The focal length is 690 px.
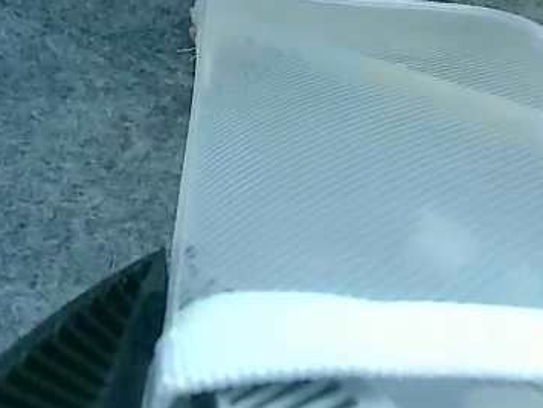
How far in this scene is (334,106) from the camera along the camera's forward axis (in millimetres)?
260

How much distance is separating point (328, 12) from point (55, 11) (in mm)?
115

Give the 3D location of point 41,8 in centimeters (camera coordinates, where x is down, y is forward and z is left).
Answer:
(-8.3, 28.2, 9.8)

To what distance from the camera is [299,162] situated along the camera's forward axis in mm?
252

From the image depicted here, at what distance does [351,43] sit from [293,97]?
0.112ft

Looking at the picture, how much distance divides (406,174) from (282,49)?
0.066 meters

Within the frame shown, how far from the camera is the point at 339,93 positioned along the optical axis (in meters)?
0.262

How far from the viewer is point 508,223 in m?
0.252

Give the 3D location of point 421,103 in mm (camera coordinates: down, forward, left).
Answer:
(-38, 266, -56)

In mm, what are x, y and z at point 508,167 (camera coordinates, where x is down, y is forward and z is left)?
(-14, 261, -85)

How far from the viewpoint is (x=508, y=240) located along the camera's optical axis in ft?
0.819

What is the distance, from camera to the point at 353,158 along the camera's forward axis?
254 millimetres

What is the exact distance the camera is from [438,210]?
251mm

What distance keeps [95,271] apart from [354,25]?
14.1 cm

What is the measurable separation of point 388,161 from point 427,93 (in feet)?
0.110

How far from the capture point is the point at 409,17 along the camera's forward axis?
0.275 m

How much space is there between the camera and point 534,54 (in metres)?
0.284
